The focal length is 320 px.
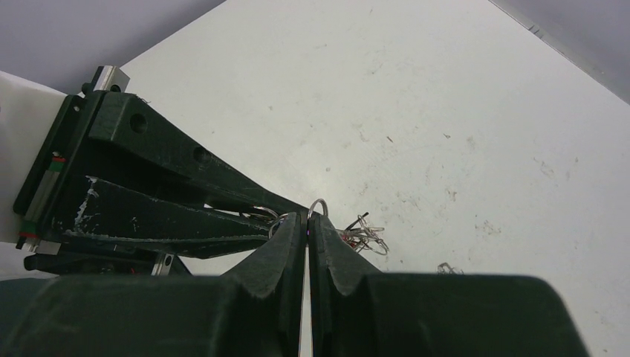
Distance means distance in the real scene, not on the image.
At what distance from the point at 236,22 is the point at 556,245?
62.4cm

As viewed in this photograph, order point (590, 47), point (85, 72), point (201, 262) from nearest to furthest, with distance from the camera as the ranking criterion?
point (201, 262)
point (85, 72)
point (590, 47)

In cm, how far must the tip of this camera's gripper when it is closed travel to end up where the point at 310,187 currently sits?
32.7

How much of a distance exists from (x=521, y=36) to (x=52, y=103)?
708mm

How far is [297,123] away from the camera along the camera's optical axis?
1.673ft

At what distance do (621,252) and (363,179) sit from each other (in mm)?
384

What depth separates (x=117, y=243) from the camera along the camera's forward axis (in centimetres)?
12.7

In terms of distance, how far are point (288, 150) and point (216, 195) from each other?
0.338 meters

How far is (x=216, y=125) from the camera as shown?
1.655 ft

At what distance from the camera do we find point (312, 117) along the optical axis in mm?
514

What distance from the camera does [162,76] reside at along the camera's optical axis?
0.530 m

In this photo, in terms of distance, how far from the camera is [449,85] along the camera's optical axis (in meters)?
0.542

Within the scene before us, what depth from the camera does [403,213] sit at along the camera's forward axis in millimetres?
467

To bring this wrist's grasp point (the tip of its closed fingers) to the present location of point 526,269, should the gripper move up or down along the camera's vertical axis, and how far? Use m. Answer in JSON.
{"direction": "down", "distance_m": 0.110}

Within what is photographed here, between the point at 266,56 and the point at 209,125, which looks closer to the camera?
the point at 209,125

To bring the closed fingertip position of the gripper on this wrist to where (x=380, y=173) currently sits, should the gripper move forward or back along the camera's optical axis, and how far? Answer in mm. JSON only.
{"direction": "forward", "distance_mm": 337}

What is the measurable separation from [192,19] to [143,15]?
0.085 metres

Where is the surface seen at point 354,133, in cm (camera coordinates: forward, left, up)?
(50.7, -6.5, 7.0)

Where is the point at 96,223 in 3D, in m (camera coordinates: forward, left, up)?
(0.118, 0.079, -0.017)

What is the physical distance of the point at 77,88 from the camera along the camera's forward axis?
53.0cm

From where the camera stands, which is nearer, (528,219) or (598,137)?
(528,219)

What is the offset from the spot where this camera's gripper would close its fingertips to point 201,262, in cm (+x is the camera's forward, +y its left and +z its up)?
(28.8, 14.8, -9.7)

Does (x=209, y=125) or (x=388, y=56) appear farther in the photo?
(x=388, y=56)

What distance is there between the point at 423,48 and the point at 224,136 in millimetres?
375

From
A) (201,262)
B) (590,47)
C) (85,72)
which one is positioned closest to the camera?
(201,262)

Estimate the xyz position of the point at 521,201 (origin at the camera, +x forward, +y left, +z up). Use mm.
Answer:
(479, -312, -36)

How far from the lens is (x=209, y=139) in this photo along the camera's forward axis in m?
0.496
